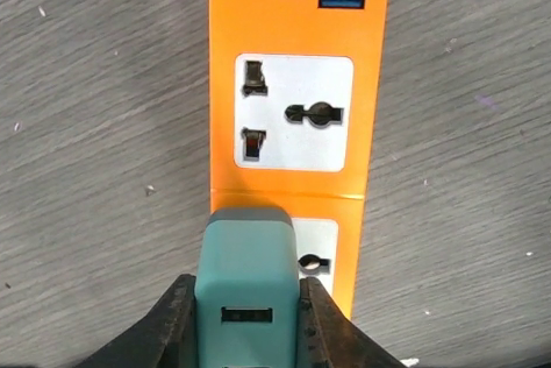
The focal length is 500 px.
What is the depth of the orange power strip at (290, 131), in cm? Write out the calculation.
True span ≈ 4.8 cm
Endpoints: (210, 131), (372, 131)
Apparent span = 372 - 210 = 162 px
Depth = focal length * true span / apparent span = 500 * 4.8 / 162 = 14.8 cm
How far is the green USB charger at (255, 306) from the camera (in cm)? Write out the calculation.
True span ≈ 2.4 cm
Endpoints: (197, 306), (295, 306)
Apparent span = 295 - 197 = 98 px
Depth = focal length * true span / apparent span = 500 * 2.4 / 98 = 12.2 cm
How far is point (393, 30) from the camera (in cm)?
16.5
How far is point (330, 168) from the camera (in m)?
0.154
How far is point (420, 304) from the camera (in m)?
0.204
